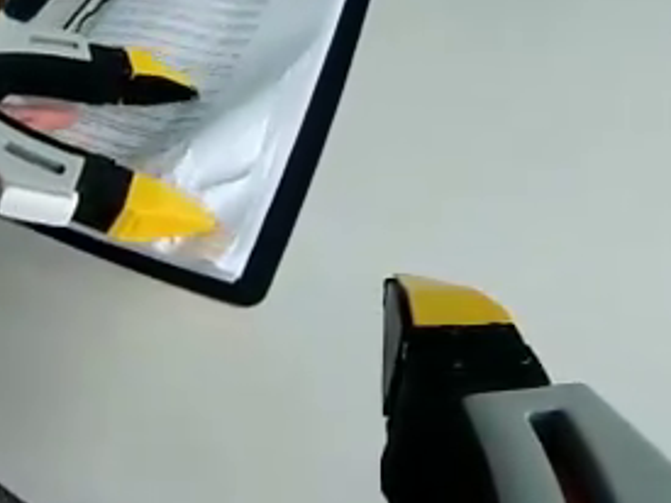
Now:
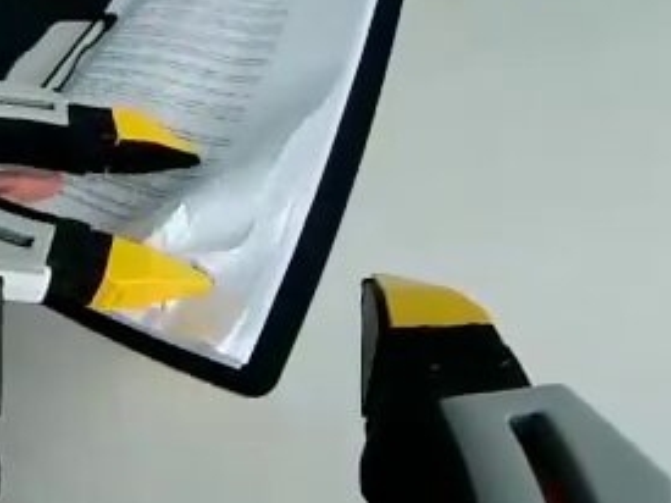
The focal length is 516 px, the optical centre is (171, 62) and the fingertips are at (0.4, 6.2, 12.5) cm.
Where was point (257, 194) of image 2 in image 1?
[248, 136]
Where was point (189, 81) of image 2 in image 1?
[183, 44]
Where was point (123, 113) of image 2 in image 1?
[135, 53]
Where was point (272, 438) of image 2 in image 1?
[263, 344]
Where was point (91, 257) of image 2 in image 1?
[113, 187]
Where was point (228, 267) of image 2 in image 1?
[227, 201]
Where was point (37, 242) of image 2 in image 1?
[68, 170]
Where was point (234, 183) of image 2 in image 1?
[229, 127]
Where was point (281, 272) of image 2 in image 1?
[269, 199]
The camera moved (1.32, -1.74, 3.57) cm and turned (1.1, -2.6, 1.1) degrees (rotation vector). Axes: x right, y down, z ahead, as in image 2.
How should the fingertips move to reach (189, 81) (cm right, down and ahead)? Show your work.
Same point in image 1: (183, 44)
Lens distortion: small
With the camera's turn undone = (183, 44) rotated by (-1.1, 2.6, -1.1) degrees = (206, 53)
Disparity in y = 53 - 81 = -28 px
Pixels from centre = 53 - 62 = -9 px
Depth = (focal length * move down - pixels from centre * move ahead) / disparity = (516 * (-1.74) - (-9) * 3.57) / (-28) = (-897.84 - (-32.13)) / (-28) = -865.71 / (-28) = 30.9 cm
Right of the camera = (x - centre x) * depth / focal length = (189 - 171) * 30.9 / 516 = 1.1 cm
Down from the camera = (y - centre y) * depth / focal length = (81 - 62) * 30.9 / 516 = 1.1 cm
Offset = (right, down, depth) - fingertips = (1.1, 1.1, 30.9) - (0.4, 6.2, 12.5) = (0.7, -5.1, 18.4) cm
Would the fingertips close on that exact spot? no
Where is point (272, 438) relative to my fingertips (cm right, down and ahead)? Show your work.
Same point in image 1: (263, 344)
Lens distortion: too large to triangulate
Depth ~ 15.0 cm
Right of the camera ~ 3.7 cm
Down from the camera ~ 13.8 cm
Offset = (right, down, depth) - fingertips = (3.7, 13.8, 15.0) - (0.4, 6.2, 12.5) = (3.3, 7.6, 2.5) cm
Would the fingertips close on that exact spot? no
